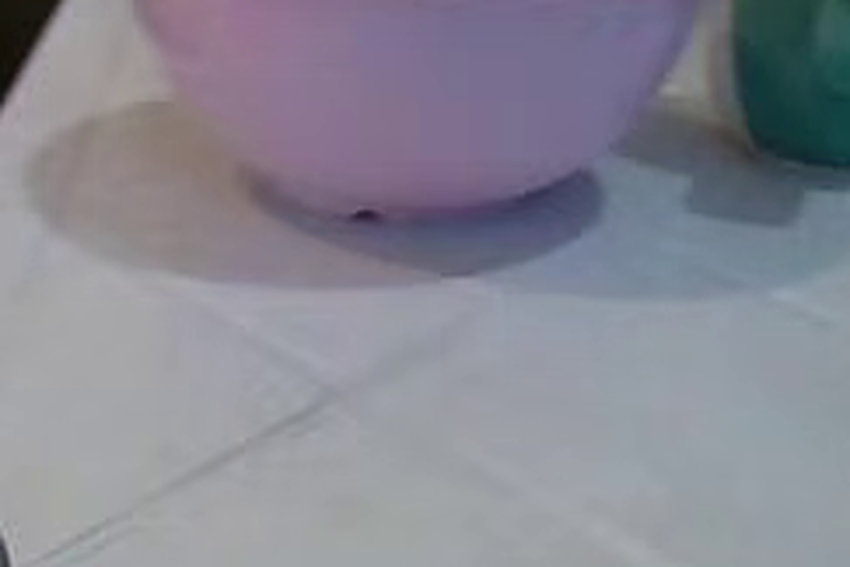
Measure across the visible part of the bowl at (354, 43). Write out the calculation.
True size ≈ 11.7 cm
Edges: (150, 35), (674, 58)
Size in the image = √((674 - 150)² + (58 - 35)²) = 525 px
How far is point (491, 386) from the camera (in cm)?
27.6
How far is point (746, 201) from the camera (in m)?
0.361
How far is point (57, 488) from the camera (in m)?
0.239
